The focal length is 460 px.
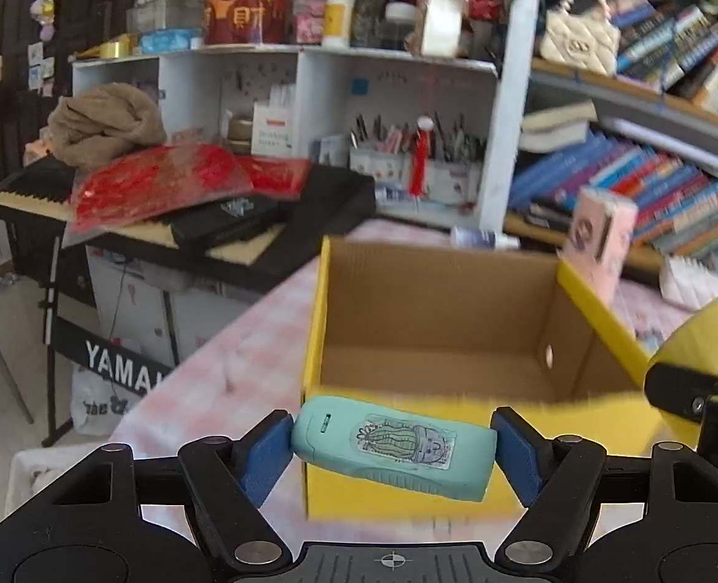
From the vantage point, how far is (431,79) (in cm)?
97.3

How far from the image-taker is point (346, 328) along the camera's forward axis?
17.37 inches

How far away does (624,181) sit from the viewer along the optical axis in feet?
2.353

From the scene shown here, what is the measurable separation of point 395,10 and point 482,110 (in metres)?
0.304

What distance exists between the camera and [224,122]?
113.6 centimetres

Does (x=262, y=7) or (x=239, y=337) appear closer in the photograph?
(x=239, y=337)

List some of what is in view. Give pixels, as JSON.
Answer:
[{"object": "open yellow-sided cardboard box", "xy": [332, 306]}]

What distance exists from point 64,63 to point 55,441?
1370 millimetres

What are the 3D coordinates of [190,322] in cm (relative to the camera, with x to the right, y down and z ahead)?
(-47.2, 8.3, 122.7)

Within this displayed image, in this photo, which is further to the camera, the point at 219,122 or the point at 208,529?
the point at 219,122

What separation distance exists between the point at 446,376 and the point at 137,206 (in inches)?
23.32

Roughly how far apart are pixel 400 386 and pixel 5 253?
257.1cm

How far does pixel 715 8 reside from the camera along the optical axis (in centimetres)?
49.8

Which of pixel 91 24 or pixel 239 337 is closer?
pixel 239 337

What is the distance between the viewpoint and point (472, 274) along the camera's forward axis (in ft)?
1.416

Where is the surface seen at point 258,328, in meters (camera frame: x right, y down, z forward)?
(-0.109, 0.039, 0.489)

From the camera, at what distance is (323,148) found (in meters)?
0.959

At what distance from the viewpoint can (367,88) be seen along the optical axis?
1.037 m
